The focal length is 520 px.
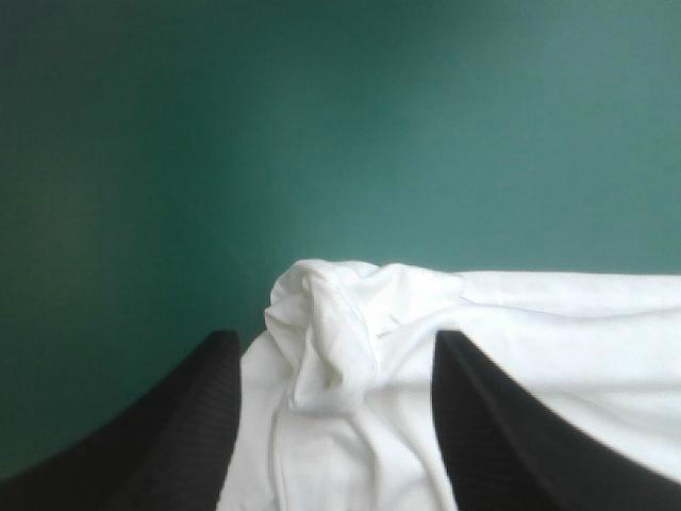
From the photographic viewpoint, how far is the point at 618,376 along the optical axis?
0.277 metres

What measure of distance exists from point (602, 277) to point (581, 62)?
0.157 metres

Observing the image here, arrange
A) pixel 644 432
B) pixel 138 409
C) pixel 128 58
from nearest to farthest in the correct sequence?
pixel 138 409
pixel 644 432
pixel 128 58

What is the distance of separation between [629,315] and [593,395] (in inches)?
2.01

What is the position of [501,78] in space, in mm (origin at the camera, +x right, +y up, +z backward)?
(111, 102, -356)

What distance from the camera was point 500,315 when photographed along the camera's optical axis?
286 mm

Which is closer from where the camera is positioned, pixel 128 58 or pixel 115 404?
pixel 115 404

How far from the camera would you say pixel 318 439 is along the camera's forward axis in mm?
250

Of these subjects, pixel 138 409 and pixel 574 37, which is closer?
pixel 138 409

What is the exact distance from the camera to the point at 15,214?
1.003 feet

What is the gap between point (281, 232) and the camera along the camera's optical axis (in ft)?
1.004

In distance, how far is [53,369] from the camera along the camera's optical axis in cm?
27.2

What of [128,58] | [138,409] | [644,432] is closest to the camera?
[138,409]

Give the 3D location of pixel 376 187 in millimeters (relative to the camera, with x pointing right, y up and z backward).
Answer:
(24, 25, -320)

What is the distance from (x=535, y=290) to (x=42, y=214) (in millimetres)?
283

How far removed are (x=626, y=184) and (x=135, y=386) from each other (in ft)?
0.999

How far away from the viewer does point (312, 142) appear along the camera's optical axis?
0.331 meters

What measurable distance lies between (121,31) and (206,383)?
13.35 inches

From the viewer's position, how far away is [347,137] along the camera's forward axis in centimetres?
33.3

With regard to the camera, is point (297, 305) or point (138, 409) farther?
point (297, 305)

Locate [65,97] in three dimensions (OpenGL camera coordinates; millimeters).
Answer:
(-173, 84, -339)

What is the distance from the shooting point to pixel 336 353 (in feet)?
0.841

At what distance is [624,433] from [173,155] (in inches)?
11.43
